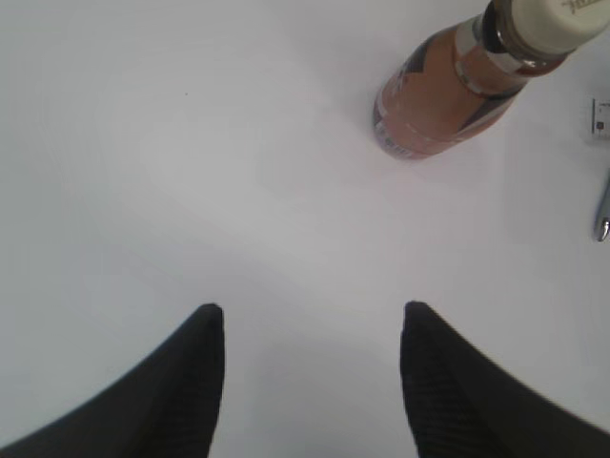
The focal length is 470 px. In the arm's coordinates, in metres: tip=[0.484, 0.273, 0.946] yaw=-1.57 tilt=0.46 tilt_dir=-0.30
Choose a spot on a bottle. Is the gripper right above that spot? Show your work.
Bottle: at (462, 78)
Where the gripper would land: (269, 284)
Offset right in the image ≈ 0.076 m
Offset up in the image ≈ 0.097 m
Image right, in the arm's axes = (cos(yaw), sin(yaw)) = (cos(-1.57), sin(-1.57)) = (0.001, -1.000)
Image up, in the arm's axes = (-sin(yaw), cos(yaw)) = (1.000, 0.001)
Move = offset right × image right + offset up × image up = 0.076 × (0.001, -1.000) + 0.097 × (1.000, 0.001) = (0.097, -0.076) m
Goal = tip + move = (0.484, 0.273) + (0.097, -0.076) = (0.581, 0.197) m
Length of the move = √(0.097² + (-0.076)²) = 0.123 m
Lined up (within 0.02 m)? 0.123 ≥ 0.02, so no
